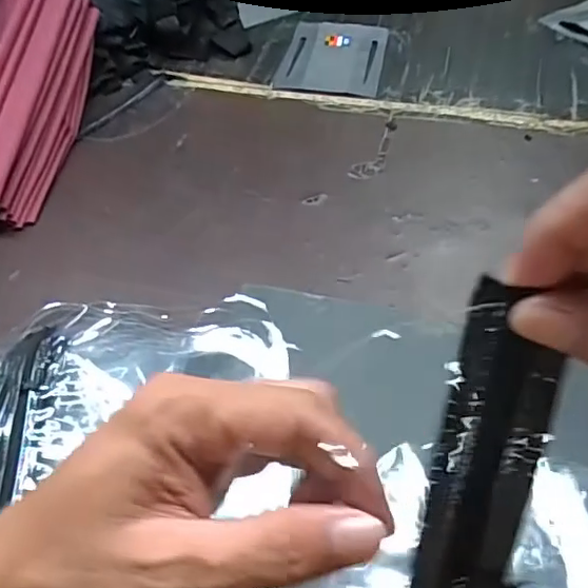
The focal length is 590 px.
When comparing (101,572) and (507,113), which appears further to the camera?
(507,113)

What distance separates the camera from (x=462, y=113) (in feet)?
3.04

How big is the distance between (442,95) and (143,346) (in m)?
0.68

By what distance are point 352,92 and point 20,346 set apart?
2.271 ft

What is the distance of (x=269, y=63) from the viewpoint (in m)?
1.09

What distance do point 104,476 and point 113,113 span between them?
2.973ft

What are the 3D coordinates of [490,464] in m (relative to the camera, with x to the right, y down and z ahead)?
(0.059, 0.051, 0.177)

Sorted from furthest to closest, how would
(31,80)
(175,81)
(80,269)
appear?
1. (175,81)
2. (31,80)
3. (80,269)

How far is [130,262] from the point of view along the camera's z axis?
761 mm

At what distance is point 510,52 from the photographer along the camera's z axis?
1.08m

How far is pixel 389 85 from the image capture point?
1.03 metres

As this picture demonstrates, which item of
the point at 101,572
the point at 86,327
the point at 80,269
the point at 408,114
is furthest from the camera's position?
the point at 408,114

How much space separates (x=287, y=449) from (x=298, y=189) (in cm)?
66.1

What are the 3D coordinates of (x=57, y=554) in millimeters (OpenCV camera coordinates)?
(-66, 73, 166)

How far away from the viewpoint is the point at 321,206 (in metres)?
0.80

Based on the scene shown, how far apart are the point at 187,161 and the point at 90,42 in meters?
0.28

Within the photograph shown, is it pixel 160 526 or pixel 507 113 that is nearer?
pixel 160 526

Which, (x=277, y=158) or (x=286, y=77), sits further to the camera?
(x=286, y=77)

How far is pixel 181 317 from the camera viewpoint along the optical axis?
2.076ft

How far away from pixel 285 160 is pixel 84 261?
1.008ft

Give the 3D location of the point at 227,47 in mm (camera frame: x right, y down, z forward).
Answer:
(-126, -462, 1117)

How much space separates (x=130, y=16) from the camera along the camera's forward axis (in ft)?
3.29

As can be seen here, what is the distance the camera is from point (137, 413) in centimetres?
17.9
